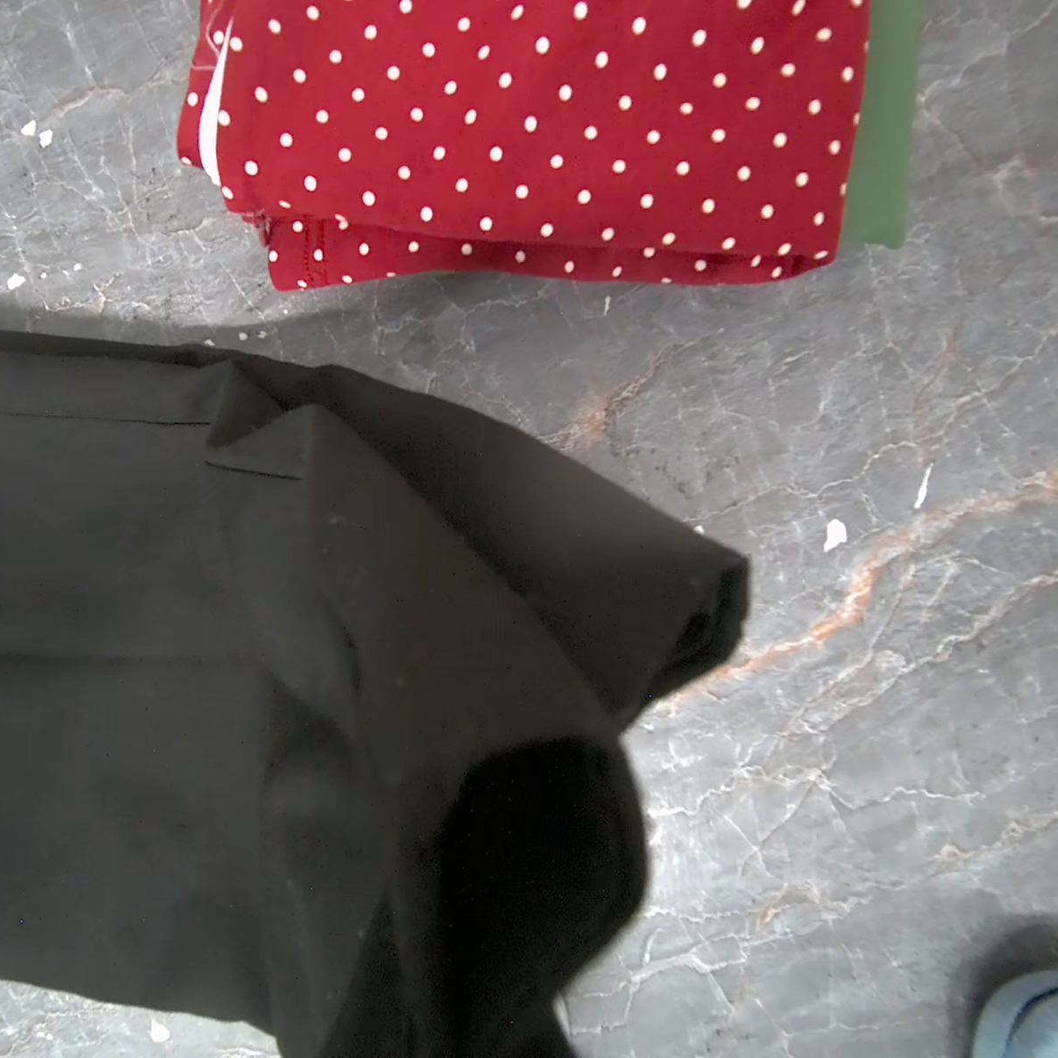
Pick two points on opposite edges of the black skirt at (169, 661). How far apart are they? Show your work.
Actual size ≈ 24.5 cm
Edge pixels: (130, 1005), (206, 351)
Size in pixels = √((206 − 130)² + (1005 − 351)²) = 658 px
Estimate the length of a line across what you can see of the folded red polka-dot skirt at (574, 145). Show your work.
Actual size ≈ 19.9 cm
Edge pixels: (178, 145), (855, 145)
Size in pixels = 855 − 178 = 677 px
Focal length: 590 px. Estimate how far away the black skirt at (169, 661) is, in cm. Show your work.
Depth = focal length × actual size / size in pixels = 590 × 24.5 / 658 = 22.0 cm
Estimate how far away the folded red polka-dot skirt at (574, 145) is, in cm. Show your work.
Depth = focal length × actual size / size in pixels = 590 × 19.9 / 677 = 17.3 cm
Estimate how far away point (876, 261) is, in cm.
20.8
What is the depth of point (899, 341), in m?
0.210
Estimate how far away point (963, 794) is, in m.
0.219
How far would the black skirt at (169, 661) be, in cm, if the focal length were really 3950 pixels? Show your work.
Depth = focal length × actual size / size in pixels = 3950 × 24.5 / 658 = 147.1 cm
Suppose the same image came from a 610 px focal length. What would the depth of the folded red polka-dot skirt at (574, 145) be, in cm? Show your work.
Depth = focal length × actual size / size in pixels = 610 × 19.9 / 677 = 17.9 cm
